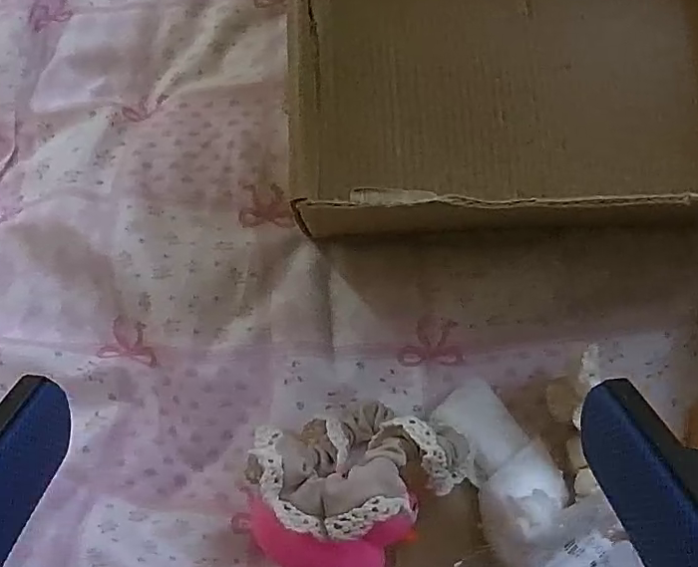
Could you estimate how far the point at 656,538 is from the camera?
8.2cm

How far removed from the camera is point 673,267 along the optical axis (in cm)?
25.0

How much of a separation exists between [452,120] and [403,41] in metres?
0.04

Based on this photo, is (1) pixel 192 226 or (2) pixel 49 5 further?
(2) pixel 49 5

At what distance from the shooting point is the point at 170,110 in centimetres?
27.3

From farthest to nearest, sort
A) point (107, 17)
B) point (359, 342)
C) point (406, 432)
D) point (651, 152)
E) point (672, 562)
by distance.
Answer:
point (107, 17), point (651, 152), point (359, 342), point (406, 432), point (672, 562)

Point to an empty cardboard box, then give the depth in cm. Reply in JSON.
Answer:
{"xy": [582, 22], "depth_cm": 27.1}

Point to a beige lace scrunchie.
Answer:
[343, 465]

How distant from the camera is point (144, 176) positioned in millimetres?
253

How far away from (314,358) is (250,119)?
115 mm

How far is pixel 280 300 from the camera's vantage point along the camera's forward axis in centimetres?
23.8

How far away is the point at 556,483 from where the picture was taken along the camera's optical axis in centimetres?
19.2

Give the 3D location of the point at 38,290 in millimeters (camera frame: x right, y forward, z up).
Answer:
(-128, 232, -6)

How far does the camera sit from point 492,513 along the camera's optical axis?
7.46 inches

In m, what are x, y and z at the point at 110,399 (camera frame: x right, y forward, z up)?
(-0.090, 0.219, -0.046)

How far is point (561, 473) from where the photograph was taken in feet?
0.65

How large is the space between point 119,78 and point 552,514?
0.27 m

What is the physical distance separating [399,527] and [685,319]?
156 mm

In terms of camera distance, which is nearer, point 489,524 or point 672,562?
point 672,562
